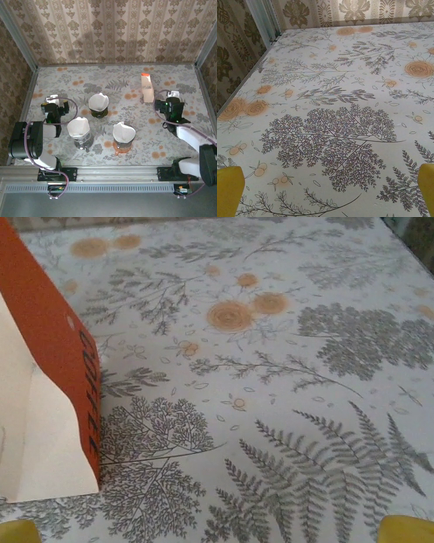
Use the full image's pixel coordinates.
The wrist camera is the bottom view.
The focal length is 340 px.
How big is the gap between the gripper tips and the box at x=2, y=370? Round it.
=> 0.20 m
